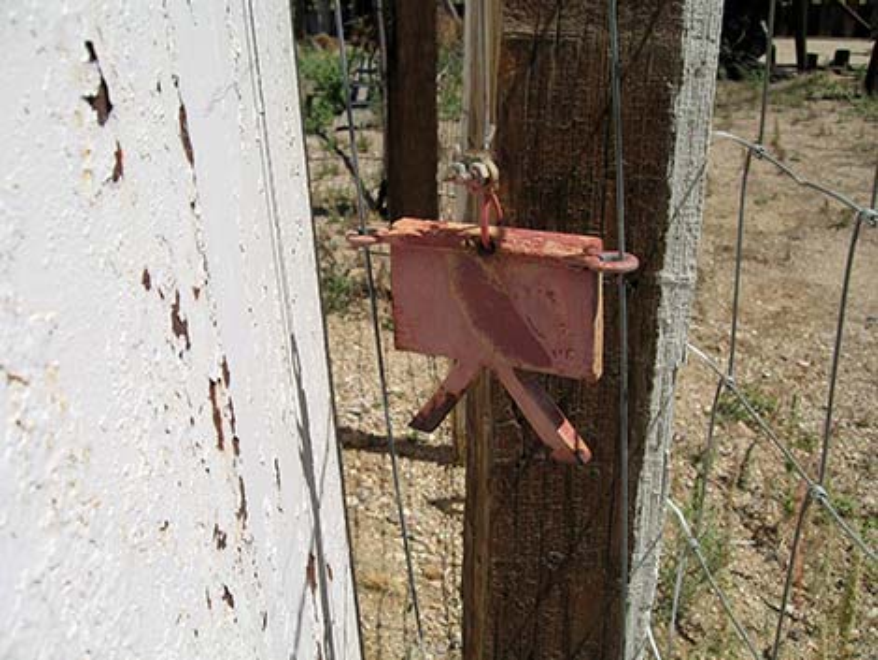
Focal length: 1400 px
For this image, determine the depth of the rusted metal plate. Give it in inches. Estimated at 30 inches.
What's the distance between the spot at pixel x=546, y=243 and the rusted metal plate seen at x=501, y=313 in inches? My estimate is 2 inches.
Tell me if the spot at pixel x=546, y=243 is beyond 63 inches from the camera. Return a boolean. false
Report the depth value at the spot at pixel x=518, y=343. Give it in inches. About 30 inches.
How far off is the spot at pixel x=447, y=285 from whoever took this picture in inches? I'd estimate 30 inches.
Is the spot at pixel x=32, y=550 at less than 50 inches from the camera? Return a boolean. true
